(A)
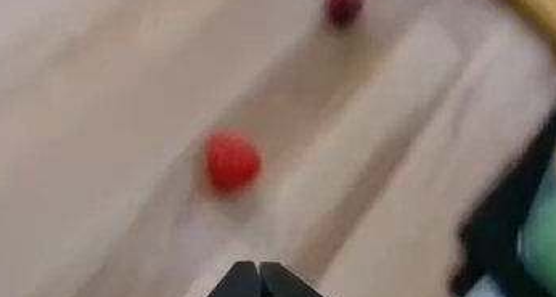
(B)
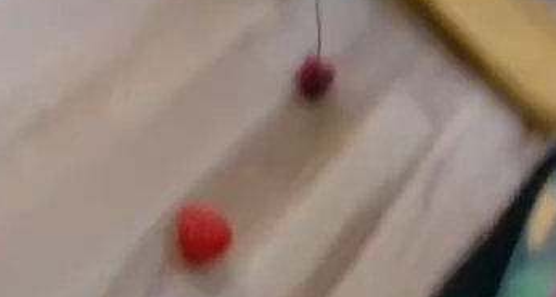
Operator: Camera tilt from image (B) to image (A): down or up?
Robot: down
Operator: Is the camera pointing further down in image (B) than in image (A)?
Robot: no
